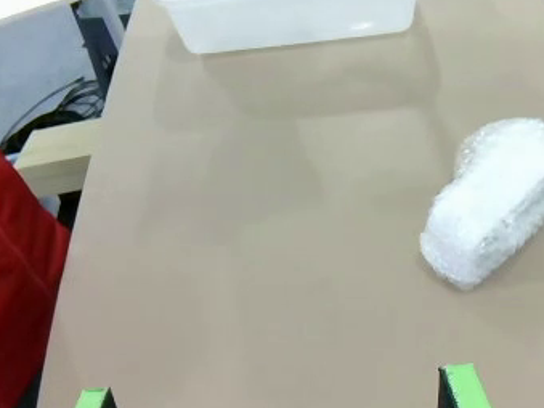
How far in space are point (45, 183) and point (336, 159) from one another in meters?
1.341

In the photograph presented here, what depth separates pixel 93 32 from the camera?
1.727m

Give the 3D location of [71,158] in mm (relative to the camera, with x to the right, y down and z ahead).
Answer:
(-587, -137, 1643)

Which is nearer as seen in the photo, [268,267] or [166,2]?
[268,267]

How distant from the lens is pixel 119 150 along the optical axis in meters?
0.659

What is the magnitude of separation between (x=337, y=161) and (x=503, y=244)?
21.2 cm

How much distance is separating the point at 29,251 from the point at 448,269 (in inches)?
19.25

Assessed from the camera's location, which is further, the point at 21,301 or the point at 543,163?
the point at 21,301

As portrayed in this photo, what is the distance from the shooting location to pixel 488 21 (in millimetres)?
698

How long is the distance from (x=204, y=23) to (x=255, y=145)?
0.585ft

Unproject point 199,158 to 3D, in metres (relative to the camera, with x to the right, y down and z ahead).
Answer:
(-0.078, -0.050, 0.628)

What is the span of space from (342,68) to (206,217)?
25.2 centimetres

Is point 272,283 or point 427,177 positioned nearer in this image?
point 272,283

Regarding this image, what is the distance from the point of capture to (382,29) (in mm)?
697

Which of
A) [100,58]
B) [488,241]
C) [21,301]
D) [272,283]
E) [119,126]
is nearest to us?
[488,241]

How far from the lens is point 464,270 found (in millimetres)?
452

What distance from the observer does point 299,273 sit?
52.2 cm

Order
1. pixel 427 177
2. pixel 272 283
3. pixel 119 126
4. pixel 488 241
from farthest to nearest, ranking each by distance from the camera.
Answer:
pixel 119 126 > pixel 427 177 > pixel 272 283 > pixel 488 241

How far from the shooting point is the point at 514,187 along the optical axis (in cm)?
44.4

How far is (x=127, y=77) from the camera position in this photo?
742 millimetres

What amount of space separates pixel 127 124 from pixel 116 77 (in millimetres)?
101

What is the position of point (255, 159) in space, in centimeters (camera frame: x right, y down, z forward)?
(-1.7, -4.7, 61.5)

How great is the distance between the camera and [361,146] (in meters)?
0.600
